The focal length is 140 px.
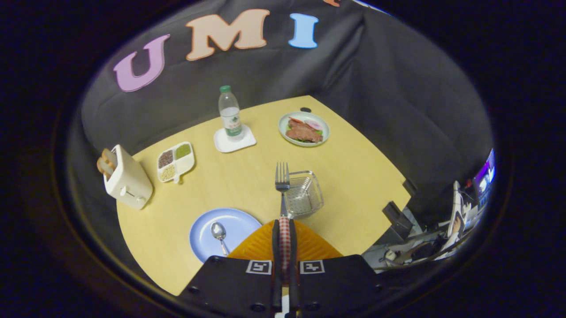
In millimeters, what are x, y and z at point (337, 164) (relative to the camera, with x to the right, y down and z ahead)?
(176, -4, 474)

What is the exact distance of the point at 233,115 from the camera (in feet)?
1.304

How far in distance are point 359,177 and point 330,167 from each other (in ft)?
0.363

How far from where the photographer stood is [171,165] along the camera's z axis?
37.8cm

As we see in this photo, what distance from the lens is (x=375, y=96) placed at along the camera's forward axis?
0.688 metres

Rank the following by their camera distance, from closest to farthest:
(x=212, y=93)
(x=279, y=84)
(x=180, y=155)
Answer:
(x=180, y=155), (x=212, y=93), (x=279, y=84)

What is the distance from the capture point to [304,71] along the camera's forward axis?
63.1cm

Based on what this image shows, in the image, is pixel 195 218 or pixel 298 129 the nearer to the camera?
pixel 195 218

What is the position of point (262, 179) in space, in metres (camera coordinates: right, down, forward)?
(-0.067, 0.050, 0.412)

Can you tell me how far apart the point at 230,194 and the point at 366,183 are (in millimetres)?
429

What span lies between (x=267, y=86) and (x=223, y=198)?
25.11 inches

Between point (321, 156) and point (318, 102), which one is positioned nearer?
point (321, 156)

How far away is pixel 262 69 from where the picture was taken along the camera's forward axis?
0.539m

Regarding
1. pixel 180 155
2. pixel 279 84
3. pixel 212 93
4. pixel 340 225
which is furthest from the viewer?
pixel 279 84

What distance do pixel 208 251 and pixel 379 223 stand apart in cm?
48.2

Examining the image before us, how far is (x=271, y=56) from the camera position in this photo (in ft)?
1.617

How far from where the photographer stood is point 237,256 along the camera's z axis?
2.76 inches

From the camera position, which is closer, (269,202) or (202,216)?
(202,216)

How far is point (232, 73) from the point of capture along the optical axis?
49.6cm

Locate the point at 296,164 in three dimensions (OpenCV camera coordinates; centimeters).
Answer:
(3.2, 0.0, 45.9)

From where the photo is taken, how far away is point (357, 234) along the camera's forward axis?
319mm

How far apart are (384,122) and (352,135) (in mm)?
401

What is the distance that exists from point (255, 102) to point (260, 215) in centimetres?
64.3
